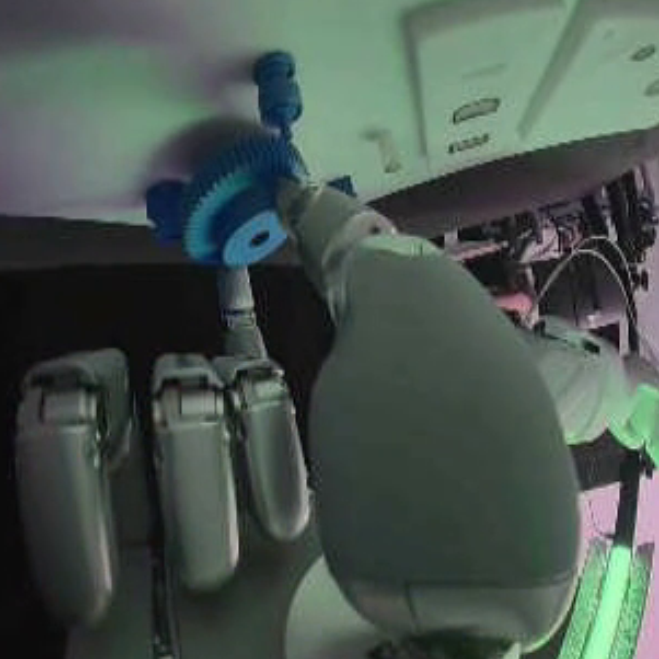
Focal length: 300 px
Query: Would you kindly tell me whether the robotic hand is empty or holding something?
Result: The robotic hand is holding something.
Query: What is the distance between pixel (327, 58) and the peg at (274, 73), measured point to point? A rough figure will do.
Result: roughly 2 centimeters
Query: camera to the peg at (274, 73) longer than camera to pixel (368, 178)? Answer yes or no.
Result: no
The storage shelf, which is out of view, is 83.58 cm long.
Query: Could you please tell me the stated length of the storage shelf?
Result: The storage shelf is stated to be 83.58 cm long.
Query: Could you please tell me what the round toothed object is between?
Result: It is between the thumb and a finger of the robotic hand.
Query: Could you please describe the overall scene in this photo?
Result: A grey robotic hand is holding a blue toothed gear in front of a pale surface with other blue parts nearby. Dark equipment and cables are visible in the background on the right, and the scene has a greenish and pinkish tint.
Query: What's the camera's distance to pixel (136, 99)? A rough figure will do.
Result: roughly 7 centimeters
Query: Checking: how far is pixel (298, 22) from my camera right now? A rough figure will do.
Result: roughly 6 centimeters
